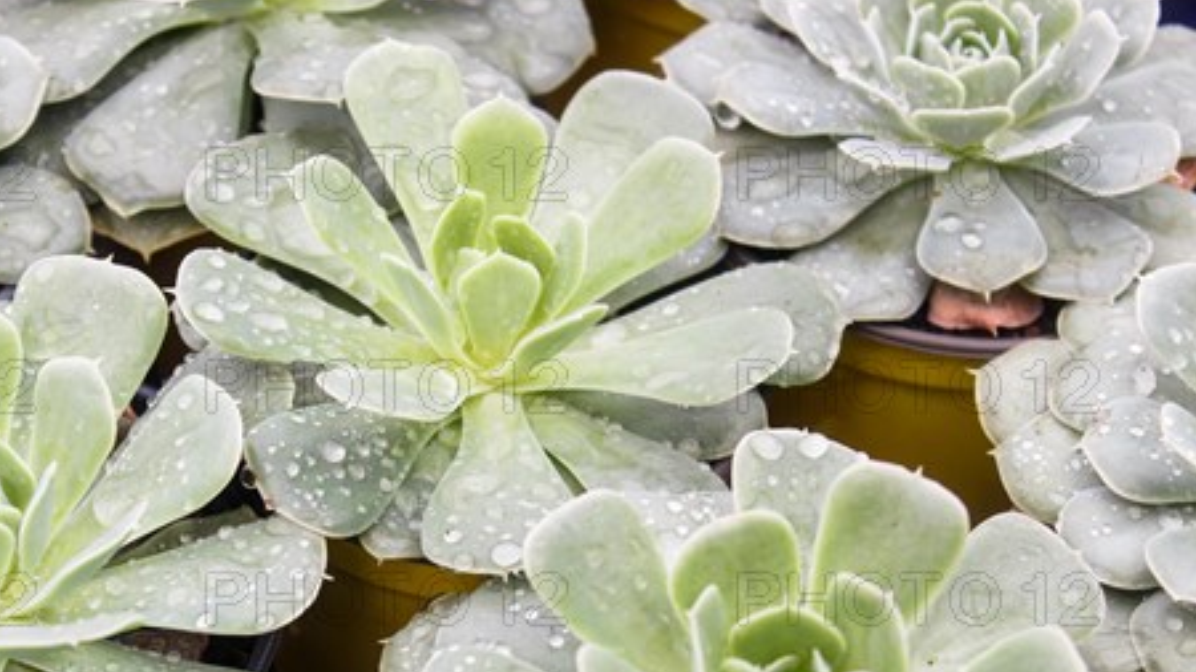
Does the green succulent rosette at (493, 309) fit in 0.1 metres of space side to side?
No.
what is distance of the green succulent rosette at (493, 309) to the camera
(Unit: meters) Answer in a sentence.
Its depth is about 0.577 metres.
